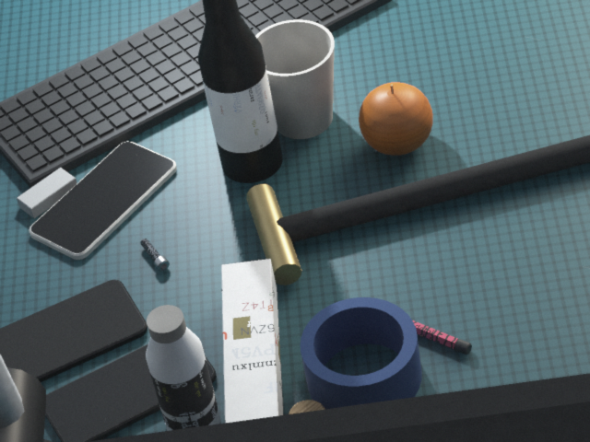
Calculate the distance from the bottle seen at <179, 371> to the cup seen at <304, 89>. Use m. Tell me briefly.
I get 0.37 m.

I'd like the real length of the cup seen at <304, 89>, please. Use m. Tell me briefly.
Probably 0.11 m.

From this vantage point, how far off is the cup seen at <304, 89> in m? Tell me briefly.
I'd estimate 1.72 m.

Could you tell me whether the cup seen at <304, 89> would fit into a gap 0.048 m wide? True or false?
False.

